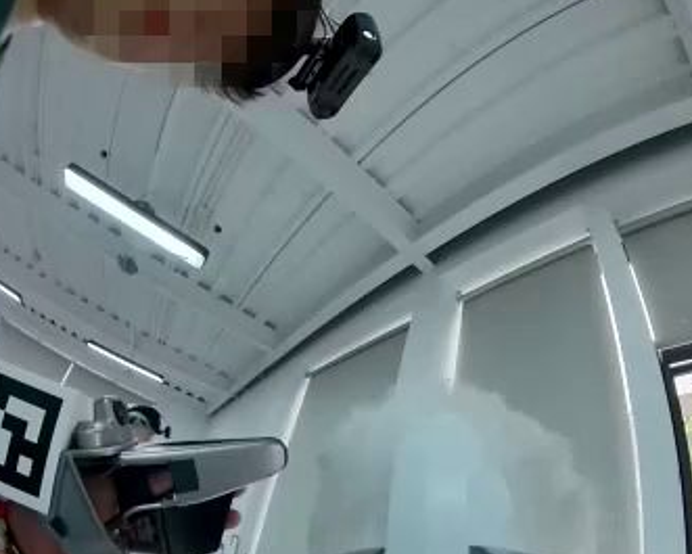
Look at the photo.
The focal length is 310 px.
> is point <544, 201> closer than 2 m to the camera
Yes
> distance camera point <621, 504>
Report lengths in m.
0.46
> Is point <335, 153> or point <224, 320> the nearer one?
point <335, 153>
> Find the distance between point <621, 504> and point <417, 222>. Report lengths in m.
1.61
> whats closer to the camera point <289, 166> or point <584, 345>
point <584, 345>
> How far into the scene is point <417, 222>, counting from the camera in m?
1.79
